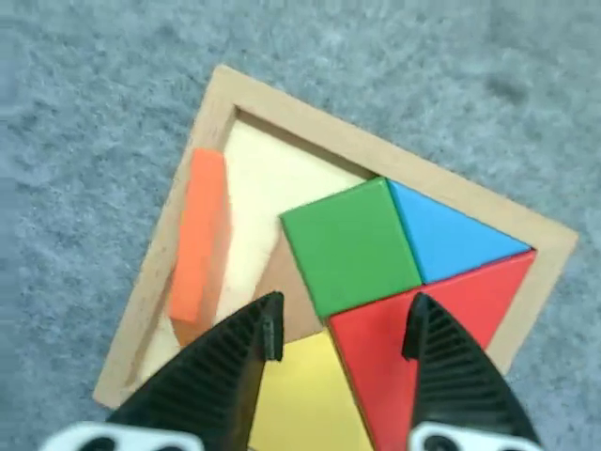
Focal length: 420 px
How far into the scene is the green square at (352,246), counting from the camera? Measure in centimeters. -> 13.0 cm.
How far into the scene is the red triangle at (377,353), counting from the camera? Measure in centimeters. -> 13.6 cm.
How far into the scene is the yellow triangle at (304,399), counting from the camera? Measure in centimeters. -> 13.9 cm.
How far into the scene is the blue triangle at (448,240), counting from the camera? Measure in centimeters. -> 13.0 cm.
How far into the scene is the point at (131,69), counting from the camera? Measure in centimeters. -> 13.7 cm.
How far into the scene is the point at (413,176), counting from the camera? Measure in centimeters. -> 12.8 cm.
